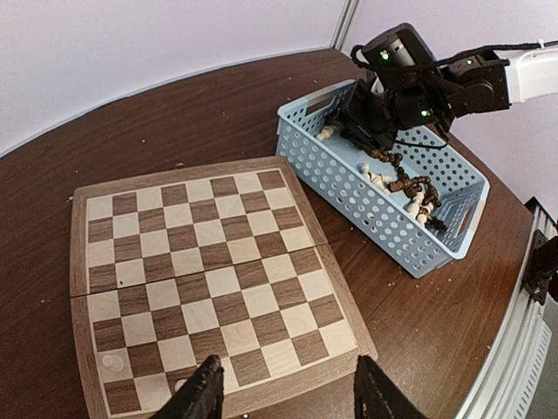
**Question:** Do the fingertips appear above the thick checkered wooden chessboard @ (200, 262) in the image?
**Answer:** no

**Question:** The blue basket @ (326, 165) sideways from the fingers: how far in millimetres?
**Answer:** right by 44

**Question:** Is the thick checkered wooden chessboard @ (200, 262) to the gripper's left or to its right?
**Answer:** left

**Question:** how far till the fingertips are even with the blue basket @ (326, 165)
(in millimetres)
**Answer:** 290

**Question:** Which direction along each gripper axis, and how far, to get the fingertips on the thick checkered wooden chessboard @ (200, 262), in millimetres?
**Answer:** left by 91, down by 74, forward by 181

